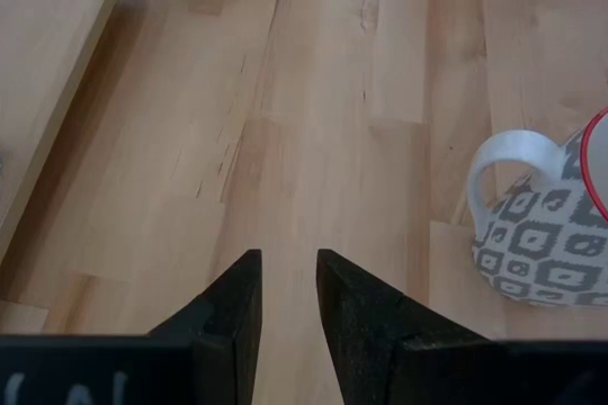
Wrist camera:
Which way should the grey-patterned mug at pixel (552,230) slide to get closer to the centre of the photo, right or left? Format: JSON
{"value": "left"}
Answer true or false: in the wrist camera view, the gripper is to the right of the grey-patterned mug at pixel (552,230). Format: JSON
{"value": "false"}
